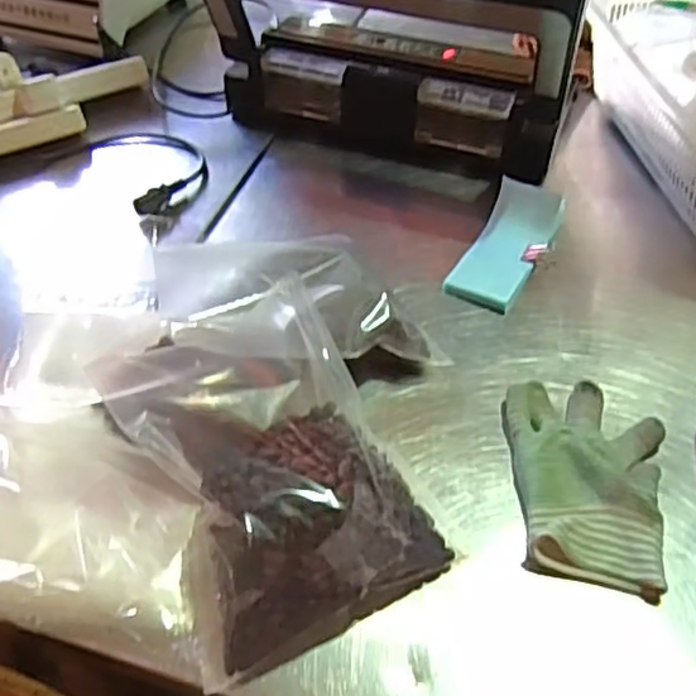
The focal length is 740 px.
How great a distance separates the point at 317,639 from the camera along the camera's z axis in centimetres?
46.5

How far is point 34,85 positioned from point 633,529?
2.478 ft

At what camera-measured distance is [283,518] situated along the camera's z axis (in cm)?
45.0

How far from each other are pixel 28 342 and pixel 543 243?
1.569ft

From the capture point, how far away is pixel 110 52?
0.924 m

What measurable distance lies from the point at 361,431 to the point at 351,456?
0.040m

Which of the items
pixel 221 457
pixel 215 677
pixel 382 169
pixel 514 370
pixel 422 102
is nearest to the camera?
pixel 215 677

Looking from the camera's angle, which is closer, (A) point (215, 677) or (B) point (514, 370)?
(A) point (215, 677)

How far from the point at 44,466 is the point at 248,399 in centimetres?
15.0

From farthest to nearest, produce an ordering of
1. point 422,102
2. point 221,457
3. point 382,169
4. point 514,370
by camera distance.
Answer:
point 382,169
point 422,102
point 514,370
point 221,457

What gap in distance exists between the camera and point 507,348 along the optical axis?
65.1 centimetres

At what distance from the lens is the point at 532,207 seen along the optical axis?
0.727 meters

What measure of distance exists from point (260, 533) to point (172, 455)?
8.0 centimetres

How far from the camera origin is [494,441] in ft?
1.893

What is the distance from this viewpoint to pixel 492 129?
2.563 feet

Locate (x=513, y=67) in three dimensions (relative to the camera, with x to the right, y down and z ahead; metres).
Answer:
(0.176, -0.299, 0.791)

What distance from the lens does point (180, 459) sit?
1.554 feet

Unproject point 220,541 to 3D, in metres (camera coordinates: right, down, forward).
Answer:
(-0.079, 0.120, 0.459)

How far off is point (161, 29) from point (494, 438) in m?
0.779

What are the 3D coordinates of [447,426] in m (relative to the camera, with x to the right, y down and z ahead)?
(0.078, 0.062, 0.587)

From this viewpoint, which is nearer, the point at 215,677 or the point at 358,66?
the point at 215,677

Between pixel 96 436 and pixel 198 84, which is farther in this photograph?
pixel 198 84

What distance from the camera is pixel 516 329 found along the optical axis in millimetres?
662
